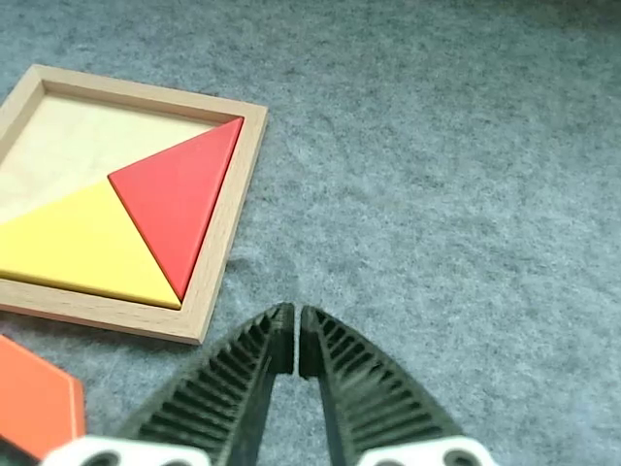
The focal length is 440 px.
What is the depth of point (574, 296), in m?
0.194
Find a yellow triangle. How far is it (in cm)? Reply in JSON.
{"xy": [79, 243], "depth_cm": 17.4}
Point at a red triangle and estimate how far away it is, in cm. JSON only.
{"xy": [169, 189], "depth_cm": 19.1}
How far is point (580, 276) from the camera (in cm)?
19.9
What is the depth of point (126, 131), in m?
0.213
